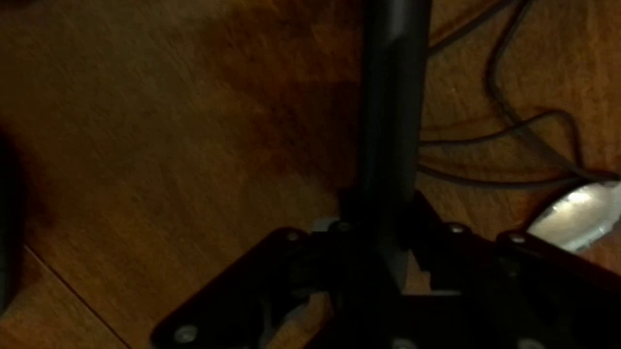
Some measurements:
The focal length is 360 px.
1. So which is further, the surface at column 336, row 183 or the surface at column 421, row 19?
surface at column 336, row 183
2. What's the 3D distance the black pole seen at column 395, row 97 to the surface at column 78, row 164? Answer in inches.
6
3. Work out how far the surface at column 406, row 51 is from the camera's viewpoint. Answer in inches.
5
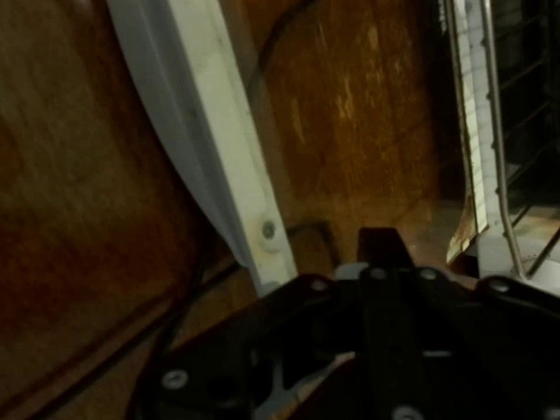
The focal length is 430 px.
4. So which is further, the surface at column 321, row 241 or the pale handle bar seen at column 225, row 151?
surface at column 321, row 241
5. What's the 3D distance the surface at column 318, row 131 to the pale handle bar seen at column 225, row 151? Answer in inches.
4
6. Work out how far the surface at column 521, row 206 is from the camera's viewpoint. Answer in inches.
9
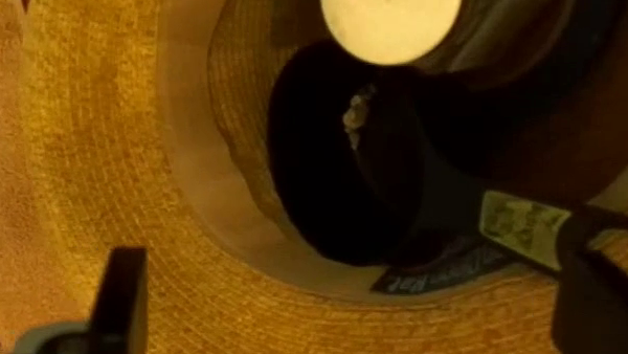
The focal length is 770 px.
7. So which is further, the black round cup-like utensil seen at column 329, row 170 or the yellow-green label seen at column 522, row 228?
black round cup-like utensil
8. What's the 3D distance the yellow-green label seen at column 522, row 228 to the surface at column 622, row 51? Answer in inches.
5
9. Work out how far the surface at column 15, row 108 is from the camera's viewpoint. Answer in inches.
18
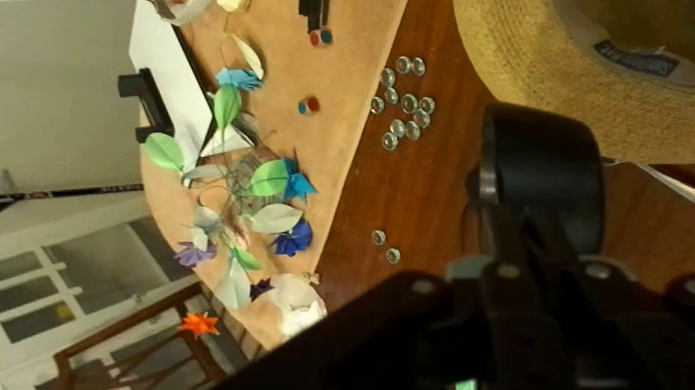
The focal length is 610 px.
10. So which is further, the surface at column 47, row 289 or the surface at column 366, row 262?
surface at column 47, row 289
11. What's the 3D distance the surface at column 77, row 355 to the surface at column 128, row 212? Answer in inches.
31
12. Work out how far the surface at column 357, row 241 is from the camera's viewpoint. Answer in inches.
31
